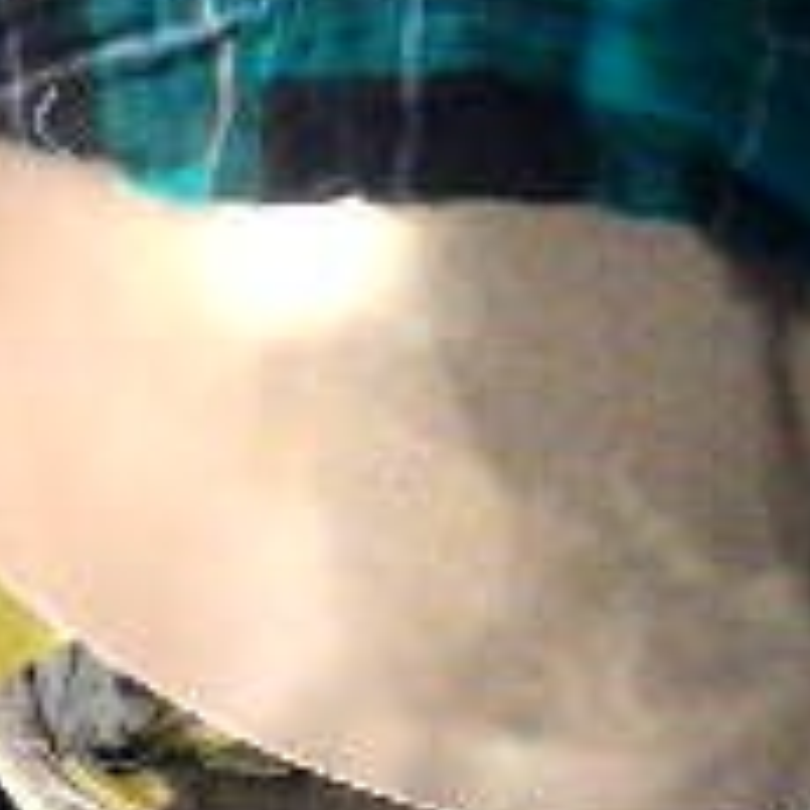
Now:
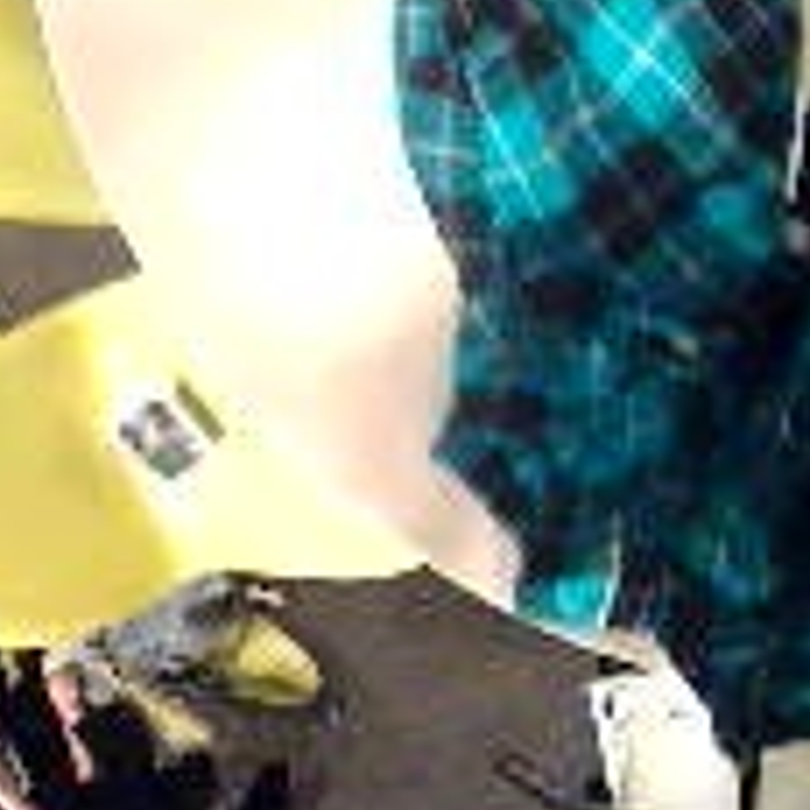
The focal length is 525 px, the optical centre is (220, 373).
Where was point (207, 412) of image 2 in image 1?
hidden
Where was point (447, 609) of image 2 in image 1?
hidden
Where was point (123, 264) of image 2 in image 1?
hidden
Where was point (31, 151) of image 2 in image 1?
out of view
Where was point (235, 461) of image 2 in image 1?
hidden
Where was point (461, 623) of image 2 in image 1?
hidden
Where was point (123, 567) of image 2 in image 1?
out of view
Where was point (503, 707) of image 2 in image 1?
hidden
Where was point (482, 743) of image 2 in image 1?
hidden
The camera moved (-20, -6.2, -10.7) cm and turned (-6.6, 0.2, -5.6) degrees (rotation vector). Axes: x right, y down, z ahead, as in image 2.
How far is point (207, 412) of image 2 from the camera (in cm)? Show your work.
In image 1: hidden, so can't triangulate
Depth ≈ 76.9 cm
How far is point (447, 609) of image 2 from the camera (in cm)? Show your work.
In image 1: hidden, so can't triangulate
Depth ≈ 120.7 cm
